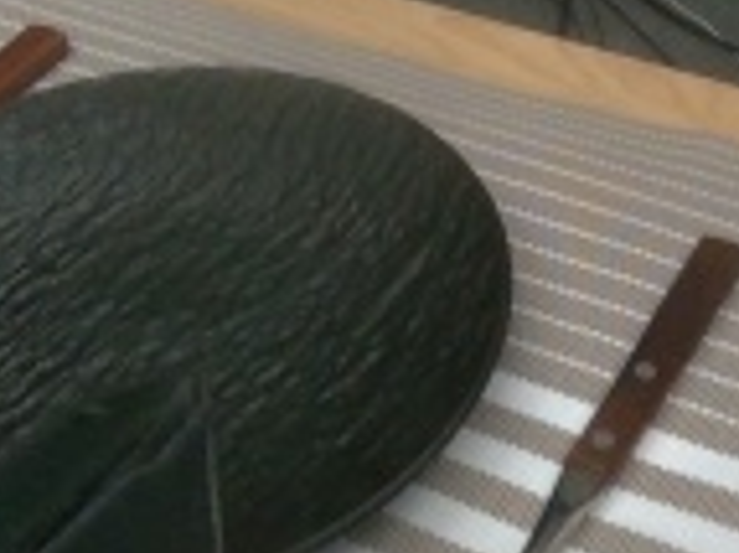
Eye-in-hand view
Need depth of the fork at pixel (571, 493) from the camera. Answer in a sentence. Its depth is about 28.3 cm.
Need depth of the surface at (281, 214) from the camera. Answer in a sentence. Its depth is about 36.4 cm.
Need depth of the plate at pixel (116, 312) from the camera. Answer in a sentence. Its depth is about 34.4 cm.
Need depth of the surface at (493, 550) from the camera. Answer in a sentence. Its depth is about 27.8 cm.
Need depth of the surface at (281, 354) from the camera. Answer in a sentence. Its depth is about 32.2 cm.
